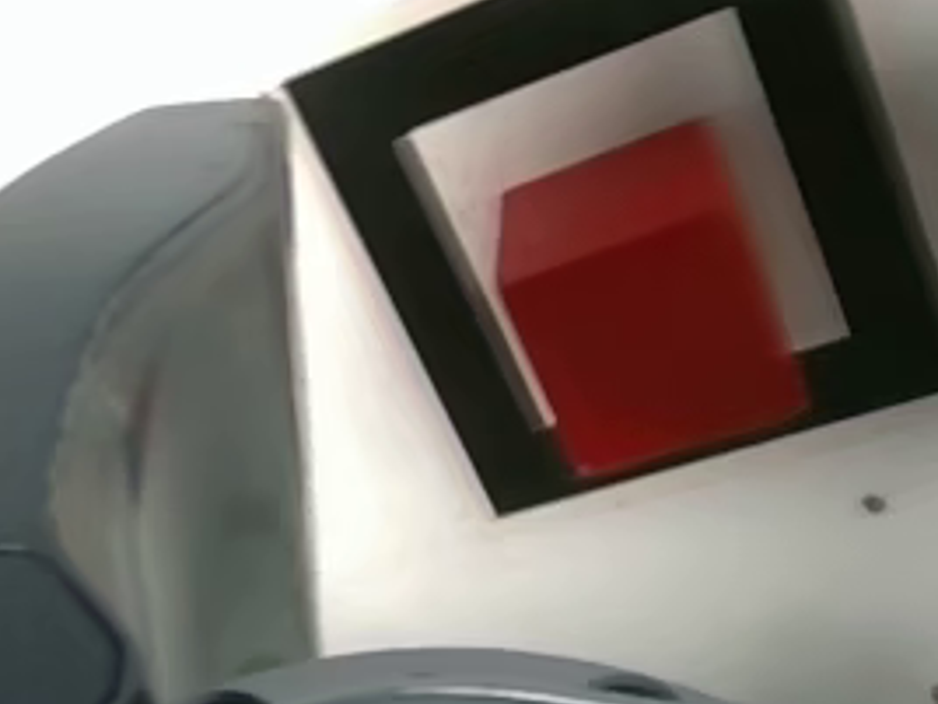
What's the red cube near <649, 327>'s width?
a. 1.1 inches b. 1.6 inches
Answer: b.
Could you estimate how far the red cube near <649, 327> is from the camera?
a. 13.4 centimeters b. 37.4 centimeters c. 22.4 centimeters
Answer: c.
